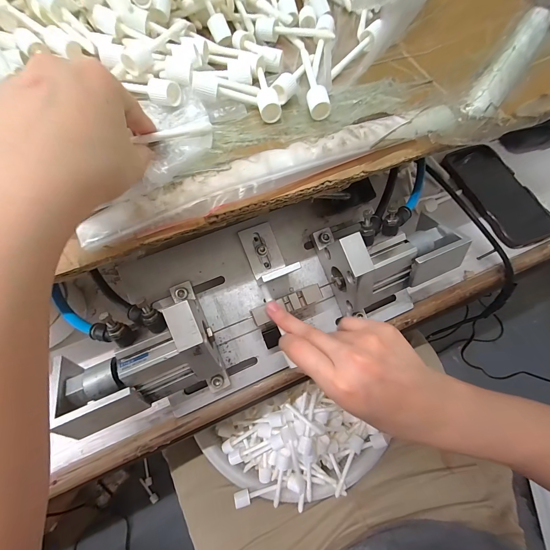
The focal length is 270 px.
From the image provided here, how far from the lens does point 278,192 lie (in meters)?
0.205

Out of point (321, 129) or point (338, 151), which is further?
point (321, 129)

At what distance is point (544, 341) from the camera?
1083 mm

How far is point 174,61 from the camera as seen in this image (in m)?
0.235

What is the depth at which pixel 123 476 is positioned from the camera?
823 millimetres

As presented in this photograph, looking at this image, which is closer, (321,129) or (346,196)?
(321,129)

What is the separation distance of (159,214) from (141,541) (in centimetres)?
104.2

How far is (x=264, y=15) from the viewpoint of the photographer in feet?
0.944

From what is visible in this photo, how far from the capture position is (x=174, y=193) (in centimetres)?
19.4

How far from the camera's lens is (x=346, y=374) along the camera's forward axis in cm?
19.0

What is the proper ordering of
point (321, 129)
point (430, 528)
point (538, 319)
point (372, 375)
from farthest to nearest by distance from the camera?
point (538, 319) > point (430, 528) > point (321, 129) > point (372, 375)

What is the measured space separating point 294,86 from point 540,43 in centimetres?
24.8

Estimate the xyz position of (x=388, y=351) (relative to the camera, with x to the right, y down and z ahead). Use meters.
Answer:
(0.082, 0.056, 0.199)

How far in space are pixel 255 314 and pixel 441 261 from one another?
0.184m

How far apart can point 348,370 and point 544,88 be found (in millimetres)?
311

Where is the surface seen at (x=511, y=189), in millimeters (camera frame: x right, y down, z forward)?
(353, -128, 408)

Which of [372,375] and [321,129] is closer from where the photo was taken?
[372,375]

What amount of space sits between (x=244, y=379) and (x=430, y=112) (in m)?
0.293

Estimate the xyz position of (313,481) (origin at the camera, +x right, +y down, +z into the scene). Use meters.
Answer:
(0.054, 0.290, 0.385)

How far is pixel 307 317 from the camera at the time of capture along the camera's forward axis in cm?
29.7

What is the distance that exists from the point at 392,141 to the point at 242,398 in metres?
0.273

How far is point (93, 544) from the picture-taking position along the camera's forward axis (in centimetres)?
78.8

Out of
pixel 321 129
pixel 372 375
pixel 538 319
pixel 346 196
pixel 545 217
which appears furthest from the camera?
pixel 538 319
